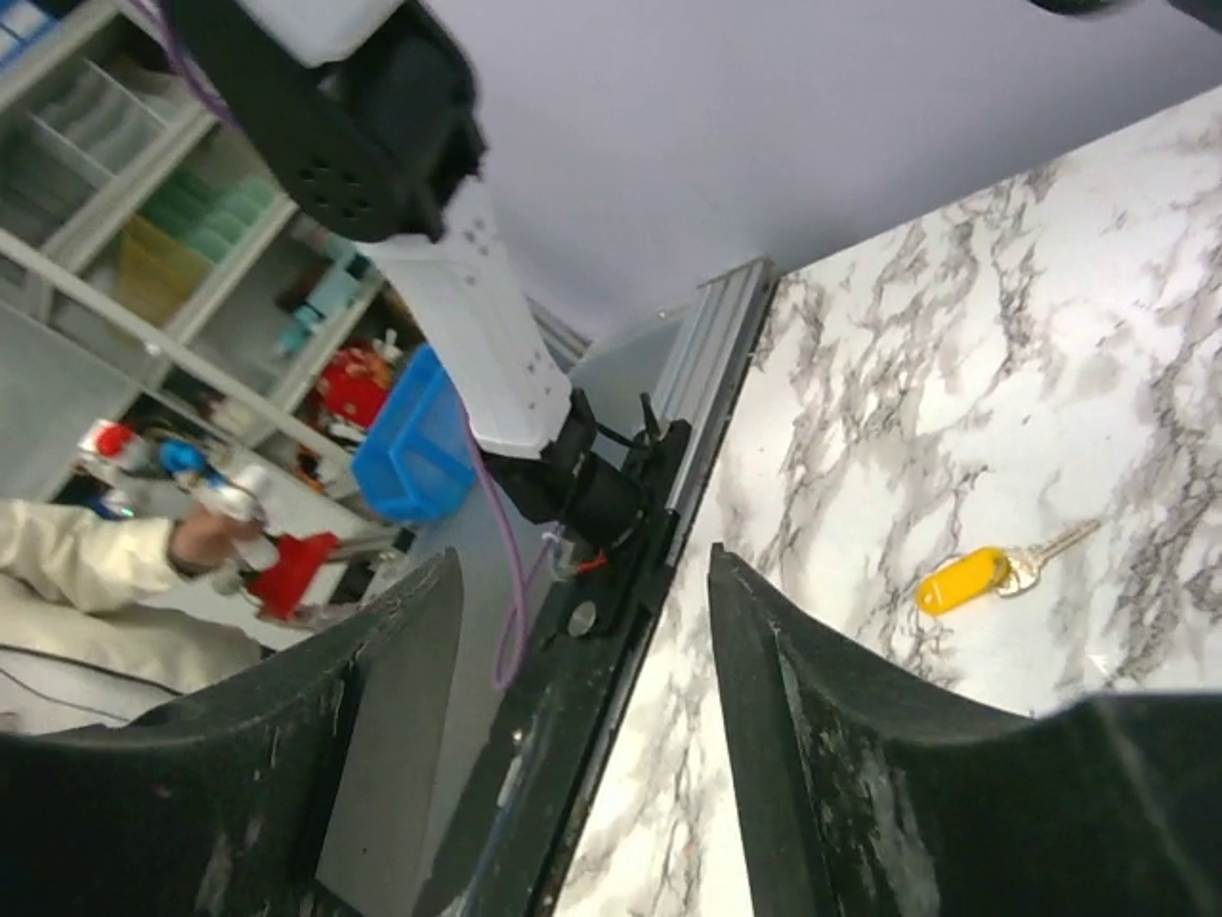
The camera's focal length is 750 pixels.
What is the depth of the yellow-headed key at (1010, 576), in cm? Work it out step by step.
True span: about 2.3 cm
Opposite edges: (1003, 549), (1015, 595)
Span in the image = sqrt((1015 - 1003)^2 + (595 - 549)^2) = 48 px
Depth = focal length * true span / span in the image = 750 * 2.3 / 48 = 35.9 cm
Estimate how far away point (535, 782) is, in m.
0.525
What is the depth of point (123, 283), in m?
1.956
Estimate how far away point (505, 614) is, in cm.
69.5
